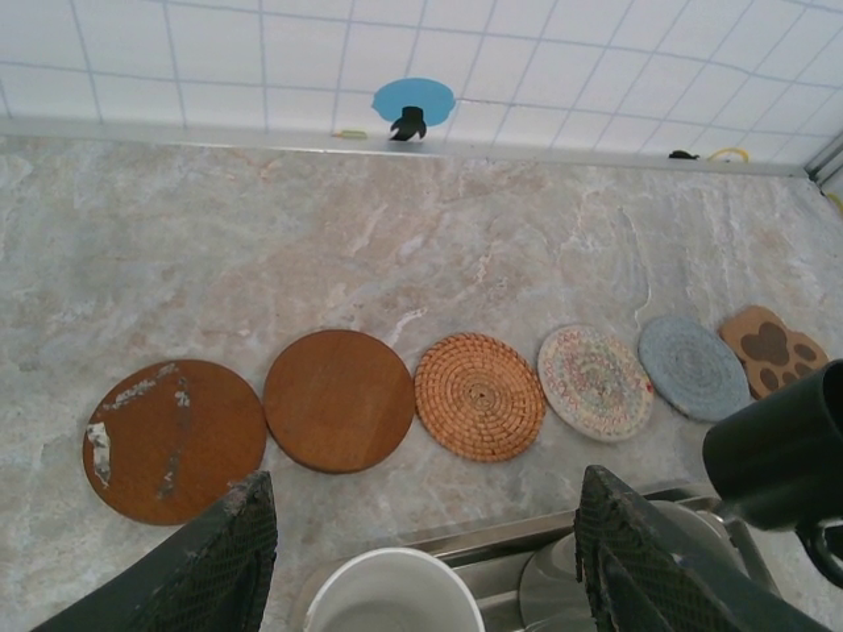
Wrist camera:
Prompt: If the goal is to get the black cup at [773, 454] nearer the photo's vertical midline, should I tap its right or left side?
a. right
b. left
Response: a. right

Prompt: In the camera view, does sliding the white cup at [387, 589] away from the black cup at [773, 454] mean moving it left or right?
a. right
b. left
Response: b. left

Prompt: If this image were split down the middle into two tiles, which tile would hold the worn brown coaster at [177, 433], right or left?
a. left
b. right
Response: a. left

Prompt: Would you need to subtract from the worn brown coaster at [177, 433]'s x-coordinate to reach the centre's x?
a. yes
b. no
Response: b. no

